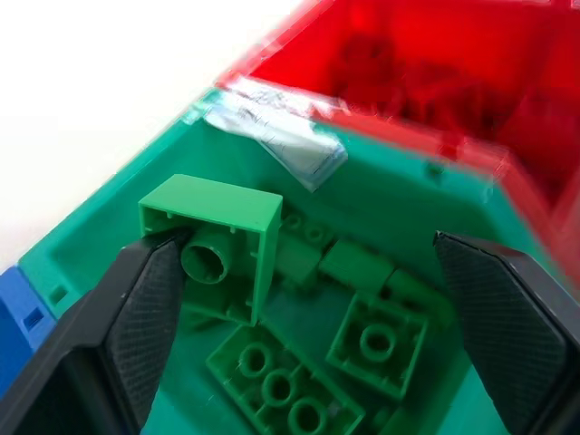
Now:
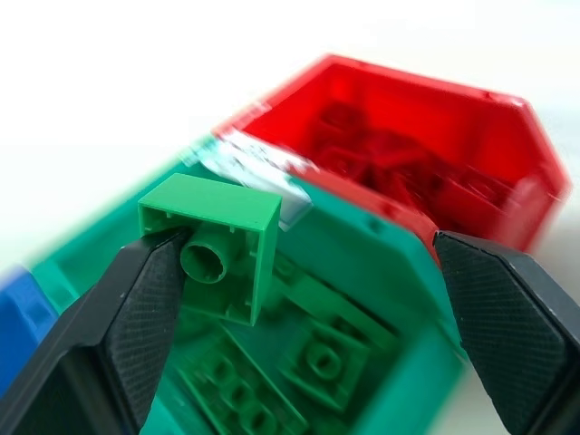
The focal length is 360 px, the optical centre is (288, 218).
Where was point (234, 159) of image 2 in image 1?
[243, 110]
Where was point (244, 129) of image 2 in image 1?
[252, 74]
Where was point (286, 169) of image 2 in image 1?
[309, 115]
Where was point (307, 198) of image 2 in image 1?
[339, 147]
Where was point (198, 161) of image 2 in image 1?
[201, 118]
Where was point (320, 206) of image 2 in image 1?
[356, 155]
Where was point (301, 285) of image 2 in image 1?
[337, 253]
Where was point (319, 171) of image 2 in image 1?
[350, 114]
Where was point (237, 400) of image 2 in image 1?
[276, 392]
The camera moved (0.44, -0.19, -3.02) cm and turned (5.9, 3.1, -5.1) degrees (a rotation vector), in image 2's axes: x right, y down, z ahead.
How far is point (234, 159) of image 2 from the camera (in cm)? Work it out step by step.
In image 1: (243, 110)
Lens distortion: small
Without the rotation = (243, 110) rotated by (-5.9, -3.1, 5.1) degrees = (232, 144)
Disparity in y = 144 - 159 = -15 px
Pixels from centre = 144 - 218 = -74 px
Depth = (focal length * move down - pixels from centre * move ahead) / disparity = (360 * (-0.19) - (-74) * (-3.02)) / (-15) = (-68.4 - 223.48) / (-15) = -291.88 / (-15) = 19.5 cm
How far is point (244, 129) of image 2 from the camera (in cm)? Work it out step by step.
In image 1: (252, 74)
Lens distortion: small
Without the rotation = (252, 74) rotated by (-5.9, -3.1, 5.1) degrees = (245, 111)
Disparity in y = 111 - 129 = -18 px
Pixels from centre = 111 - 218 = -107 px
Depth = (focal length * move down - pixels from centre * move ahead) / disparity = (360 * (-0.19) - (-107) * (-3.02)) / (-18) = (-68.4 - 323.14) / (-18) = -391.54 / (-18) = 21.8 cm
